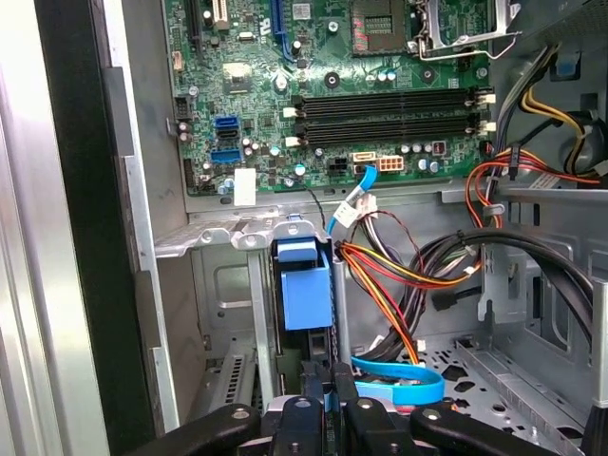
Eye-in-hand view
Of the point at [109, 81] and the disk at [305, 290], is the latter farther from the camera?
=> yes
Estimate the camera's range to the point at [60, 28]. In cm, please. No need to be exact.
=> about 13 cm
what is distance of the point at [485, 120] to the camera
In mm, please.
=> about 284 mm
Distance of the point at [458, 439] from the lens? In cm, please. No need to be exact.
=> about 10 cm
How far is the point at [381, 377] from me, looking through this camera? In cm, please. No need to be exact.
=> about 22 cm
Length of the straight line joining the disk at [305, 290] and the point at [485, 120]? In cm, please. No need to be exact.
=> about 21 cm
